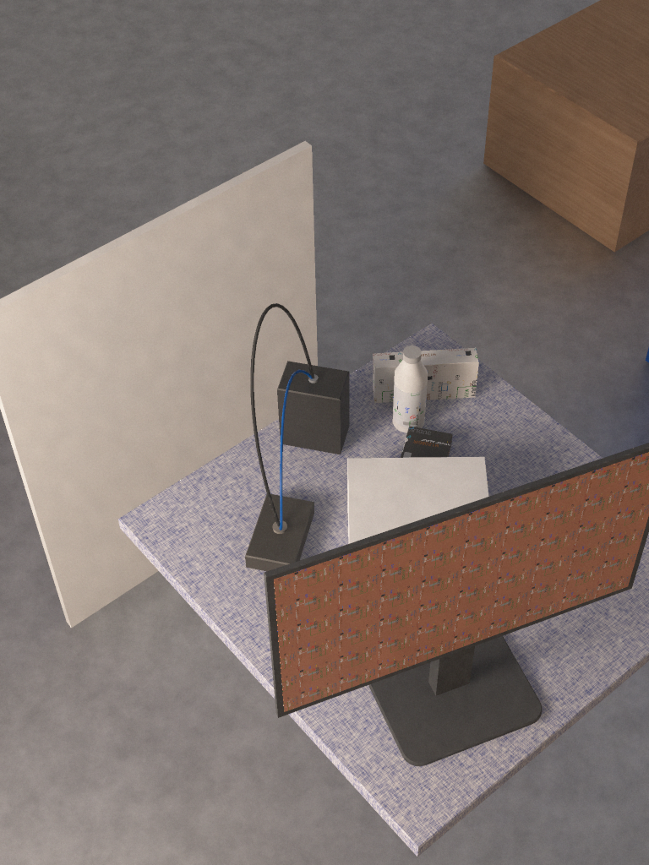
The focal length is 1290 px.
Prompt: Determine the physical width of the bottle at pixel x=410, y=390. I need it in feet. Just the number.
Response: 0.2

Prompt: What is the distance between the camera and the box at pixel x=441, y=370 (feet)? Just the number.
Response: 7.3

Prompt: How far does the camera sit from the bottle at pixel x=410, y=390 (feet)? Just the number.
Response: 7.1

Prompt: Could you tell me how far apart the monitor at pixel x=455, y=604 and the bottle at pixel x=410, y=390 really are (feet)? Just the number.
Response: 1.8

